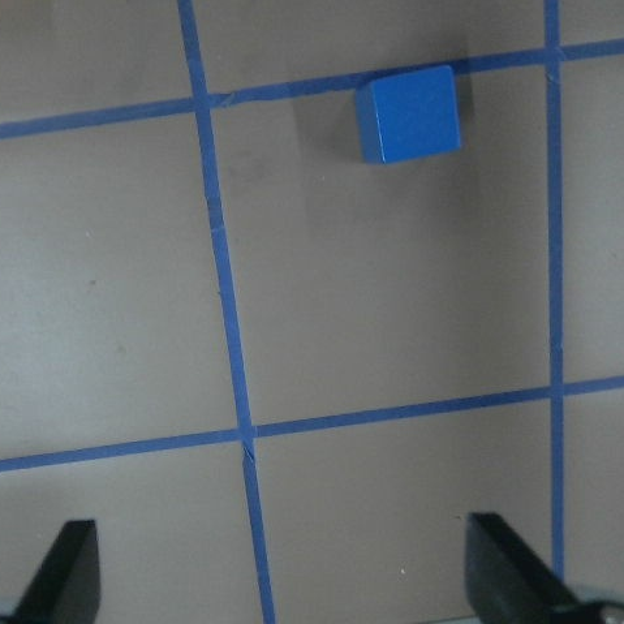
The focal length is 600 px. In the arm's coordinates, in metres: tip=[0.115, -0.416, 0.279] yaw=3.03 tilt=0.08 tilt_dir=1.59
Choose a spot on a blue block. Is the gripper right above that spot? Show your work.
Blue block: at (408, 116)
Where the gripper would land: (246, 322)
Error right in the image ≈ 0.098 m
Error up in the image ≈ 0.136 m
Image right, in the arm's axes = (cos(yaw), sin(yaw)) = (cos(3.03), sin(3.03)) = (-0.994, 0.111)
Image up, in the arm's axes = (-sin(yaw), cos(yaw)) = (-0.111, -0.994)
Move = error right * image right + error up * image up = 0.098 * (-0.994, 0.111) + 0.136 * (-0.111, -0.994) = (-0.113, -0.124) m
Goal = tip + move = (0.115, -0.416) + (-0.113, -0.124) = (0.002, -0.540) m
Distance to move = sqrt((-0.113)^2 + (-0.124)^2) = 0.168 m
Lined up (within 0.02 m)? 0.168 >= 0.02, so no
